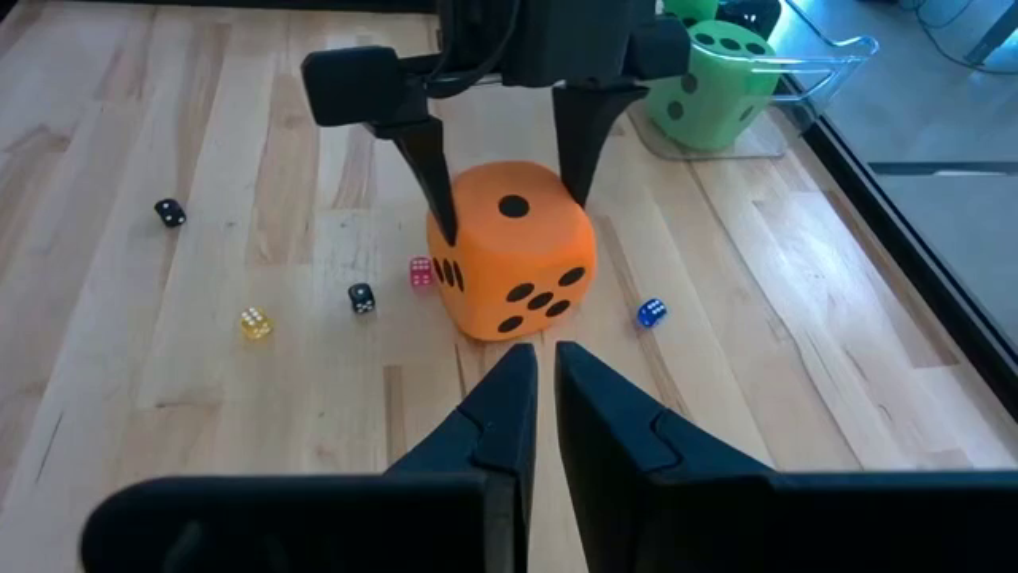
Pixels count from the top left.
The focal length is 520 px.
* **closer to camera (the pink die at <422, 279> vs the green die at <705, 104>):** The pink die.
